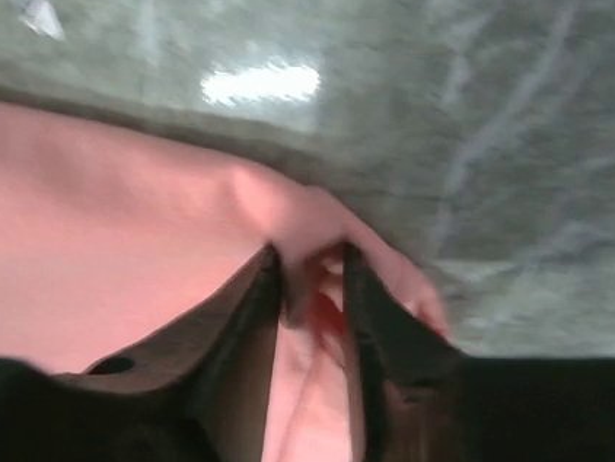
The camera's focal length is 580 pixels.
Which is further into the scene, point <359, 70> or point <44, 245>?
point <44, 245>
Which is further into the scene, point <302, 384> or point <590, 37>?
point <302, 384>
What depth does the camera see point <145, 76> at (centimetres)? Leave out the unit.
13.7
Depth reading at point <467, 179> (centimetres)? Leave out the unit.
13.4
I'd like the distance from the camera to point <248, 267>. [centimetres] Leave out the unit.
13.4
